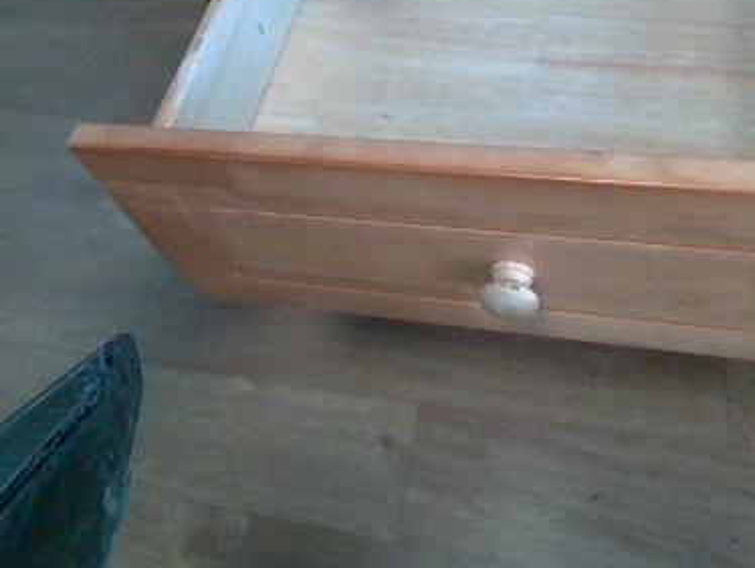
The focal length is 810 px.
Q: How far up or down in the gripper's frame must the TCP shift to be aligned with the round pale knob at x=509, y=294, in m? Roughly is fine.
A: down: 0.14 metres
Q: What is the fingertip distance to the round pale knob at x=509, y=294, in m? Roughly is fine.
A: 0.23 metres
